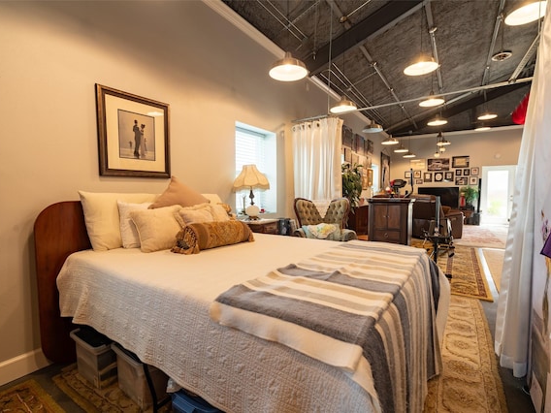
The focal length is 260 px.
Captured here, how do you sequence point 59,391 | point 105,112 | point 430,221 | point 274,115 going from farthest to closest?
point 430,221 → point 274,115 → point 105,112 → point 59,391

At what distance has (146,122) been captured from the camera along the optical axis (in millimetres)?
2400

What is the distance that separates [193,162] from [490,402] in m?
2.98

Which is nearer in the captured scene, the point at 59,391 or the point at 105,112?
the point at 59,391

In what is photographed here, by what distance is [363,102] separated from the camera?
20.8 ft

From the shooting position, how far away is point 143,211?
1.90m

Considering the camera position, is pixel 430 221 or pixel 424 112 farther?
pixel 424 112

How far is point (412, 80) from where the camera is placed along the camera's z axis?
18.4 ft

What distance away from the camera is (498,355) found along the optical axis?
5.52 ft

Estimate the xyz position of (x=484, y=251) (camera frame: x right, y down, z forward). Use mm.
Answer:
(4043, 871, 4927)

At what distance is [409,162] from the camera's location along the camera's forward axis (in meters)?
10.2

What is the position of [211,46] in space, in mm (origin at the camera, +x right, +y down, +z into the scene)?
(-736, -1864, 3018)

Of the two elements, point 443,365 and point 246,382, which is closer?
point 246,382

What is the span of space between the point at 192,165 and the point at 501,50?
5.64 meters

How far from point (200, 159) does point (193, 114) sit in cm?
48

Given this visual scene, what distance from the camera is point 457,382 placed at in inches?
60.2

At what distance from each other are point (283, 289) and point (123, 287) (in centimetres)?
84

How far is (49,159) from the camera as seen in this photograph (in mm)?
1844

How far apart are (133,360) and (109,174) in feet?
4.79

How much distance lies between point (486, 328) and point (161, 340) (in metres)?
2.52

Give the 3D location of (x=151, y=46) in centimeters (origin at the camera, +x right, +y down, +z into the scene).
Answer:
(-115, -149, 243)

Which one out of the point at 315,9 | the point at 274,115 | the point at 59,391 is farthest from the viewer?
the point at 274,115

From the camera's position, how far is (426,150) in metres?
9.78
